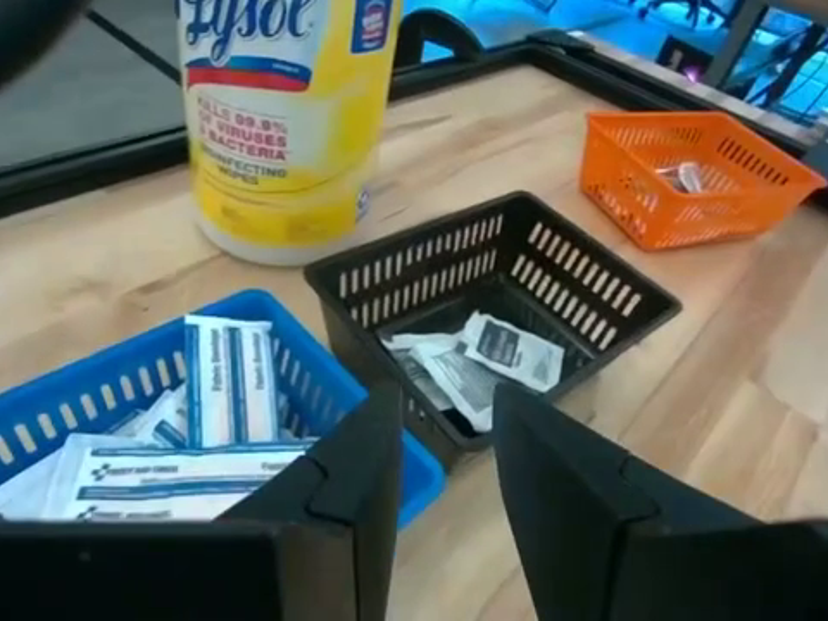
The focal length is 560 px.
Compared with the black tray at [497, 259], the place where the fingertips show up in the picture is lower.
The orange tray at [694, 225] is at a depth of 16.0 inches.
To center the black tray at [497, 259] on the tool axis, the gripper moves 2.0 inches to the right and 1.2 inches down.
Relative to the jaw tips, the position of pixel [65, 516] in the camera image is lower.
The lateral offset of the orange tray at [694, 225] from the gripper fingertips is 8.0 inches to the right.
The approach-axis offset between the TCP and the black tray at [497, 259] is 9.7 inches.
